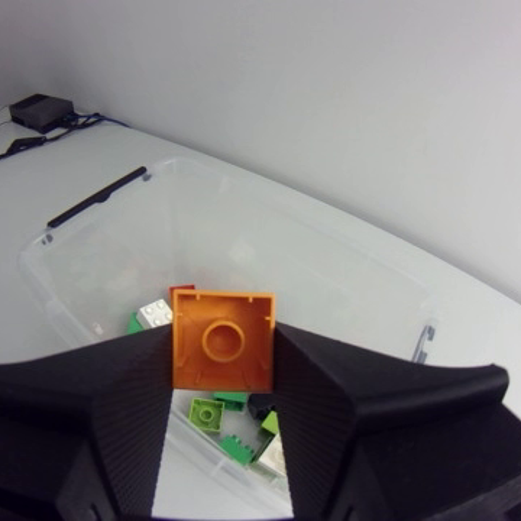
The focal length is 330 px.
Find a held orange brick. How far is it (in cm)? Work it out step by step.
Location: (223, 340)
Endpoints: (218, 390), (223, 291)
Apparent size = √((223 − 218)² + (390 − 291)²) = 99 px
Real size ≈ 3.1 cm
Distance from the camera = focal length × real size / apparent size = 330 × 3.1 / 99 = 10.3 cm
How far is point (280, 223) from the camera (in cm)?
27.4
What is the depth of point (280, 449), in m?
0.241
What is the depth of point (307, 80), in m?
0.465
